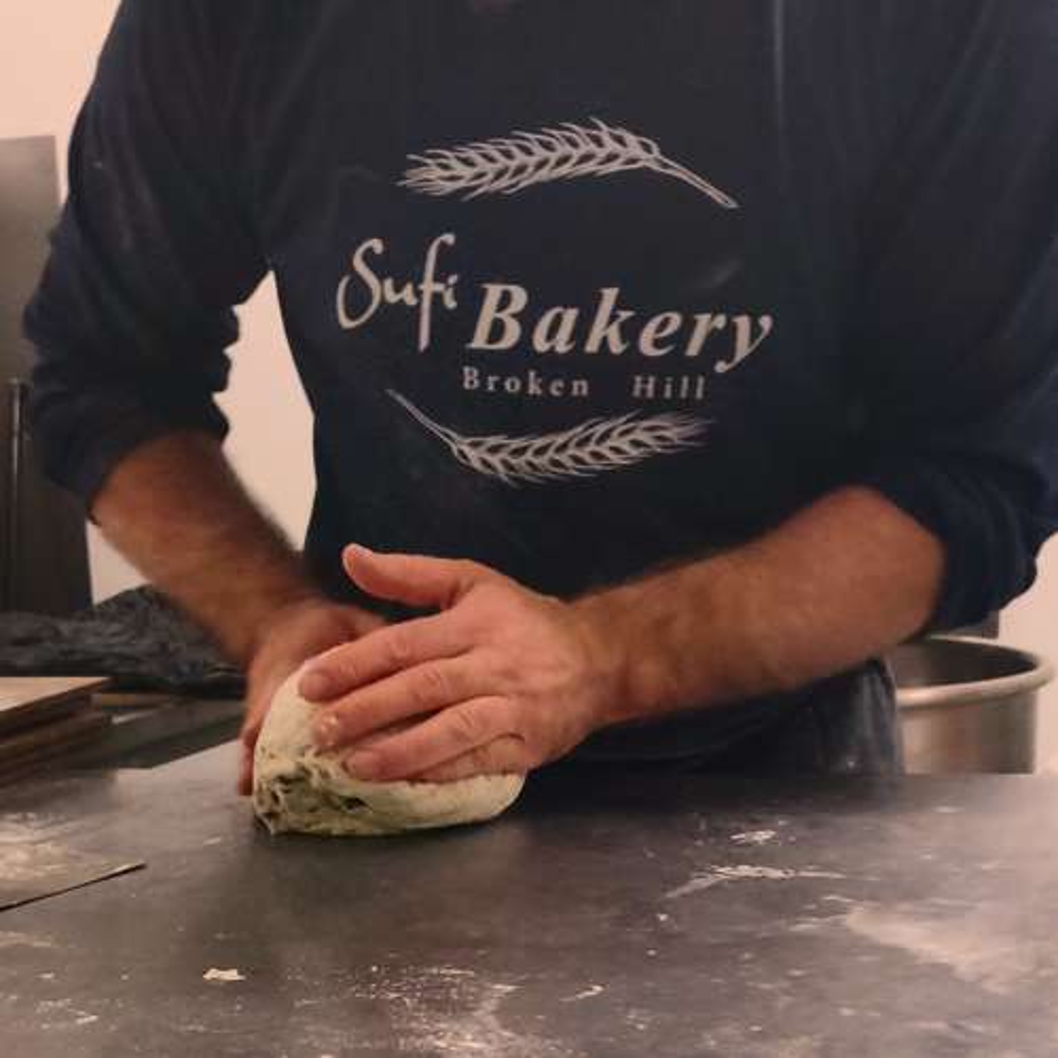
the raw bread dough at (345, 796) range from camera ... 152 cm.
the point at (202, 680) depth (from camera) ... 213 cm.
d(the point at (1025, 479), the raw bread dough at (345, 796)) ... 48 cm.
depth reading for the point at (1025, 479) ... 165 cm.
